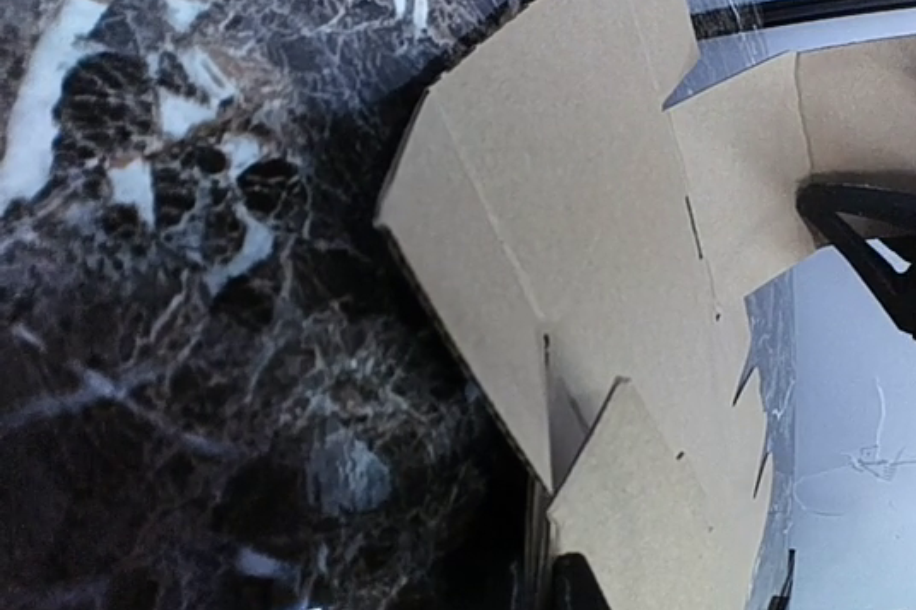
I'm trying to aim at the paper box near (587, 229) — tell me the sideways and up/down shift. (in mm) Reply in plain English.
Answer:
The planar move that aligns the end effector with the paper box near (587, 229) is 11 millimetres to the right and 35 millimetres up.
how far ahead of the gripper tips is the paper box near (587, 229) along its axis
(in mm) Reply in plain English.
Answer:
Depth-wise, along the approach, the paper box near (587, 229) lies in front of the fingers by 79 millimetres.
